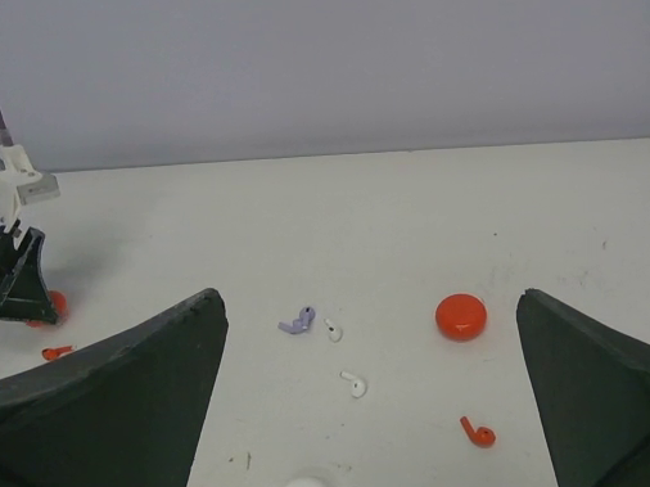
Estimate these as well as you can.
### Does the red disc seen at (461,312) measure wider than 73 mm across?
no

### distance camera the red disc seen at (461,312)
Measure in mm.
479 mm

